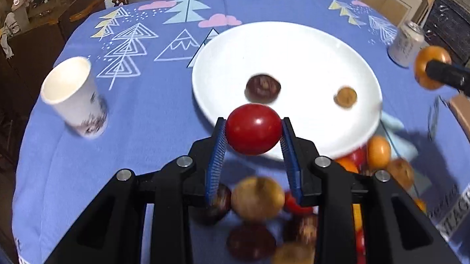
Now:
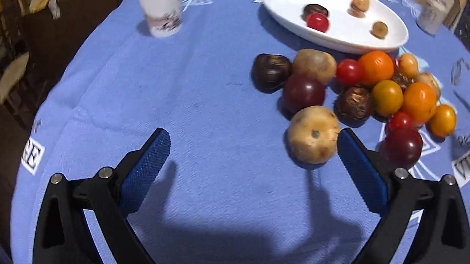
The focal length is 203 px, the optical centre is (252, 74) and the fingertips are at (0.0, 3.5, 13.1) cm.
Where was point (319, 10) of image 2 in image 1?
[268, 87]
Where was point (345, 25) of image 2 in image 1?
[300, 99]
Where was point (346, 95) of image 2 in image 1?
[298, 226]
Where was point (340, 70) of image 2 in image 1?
[288, 203]
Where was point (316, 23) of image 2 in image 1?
[255, 134]
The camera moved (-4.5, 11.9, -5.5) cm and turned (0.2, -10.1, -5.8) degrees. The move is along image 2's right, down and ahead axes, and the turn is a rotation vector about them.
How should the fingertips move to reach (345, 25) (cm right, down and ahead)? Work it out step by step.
Same point in image 1: (300, 99)
Lens distortion: significant, but it mostly cancels in the depth
With the camera's turn undone = (300, 99) rotated by (-0.2, 10.1, 5.8) degrees = (337, 108)
Parallax in y = 108 − 25 = 83 px
Pixels from centre = 108 − 74 = 34 px
Depth = (focal length × move down − pixels from centre × move ahead) ÷ parallax = (203 × 11.9 − 34 × (-5.5)) ÷ 83 = (2415.7 − (-187)) ÷ 83 = 2602.7 ÷ 83 = 31.4 cm
Right of the camera ≈ 15.7 cm
Down from the camera ≈ -8.2 cm
Offset = (right, down, depth) − fingertips = (15.7, -8.2, 31.4) − (0.0, 3.5, 13.1) = (15.7, -11.7, 18.3) cm
Between the fingers? no
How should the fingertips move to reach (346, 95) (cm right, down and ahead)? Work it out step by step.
Same point in image 1: (298, 226)
Lens distortion: too large to triangulate
Estimated depth ≈ 18.0 cm
Right of the camera ≈ 9.1 cm
Down from the camera ≈ 2.1 cm
Offset = (right, down, depth) − fingertips = (9.1, 2.1, 18.0) − (0.0, 3.5, 13.1) = (9.1, -1.4, 4.9) cm
Between the fingers? no
